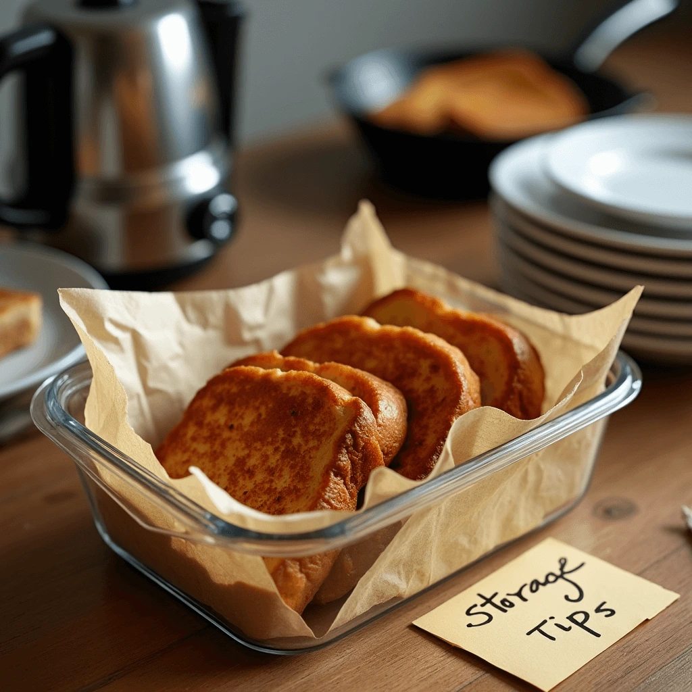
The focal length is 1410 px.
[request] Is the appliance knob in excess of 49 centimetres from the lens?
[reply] yes
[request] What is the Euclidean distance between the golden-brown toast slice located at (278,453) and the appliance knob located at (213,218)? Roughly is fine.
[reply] 30 centimetres
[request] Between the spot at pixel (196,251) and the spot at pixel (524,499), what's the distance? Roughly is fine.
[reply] 32 centimetres
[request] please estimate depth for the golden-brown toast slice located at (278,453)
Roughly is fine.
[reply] 55 centimetres
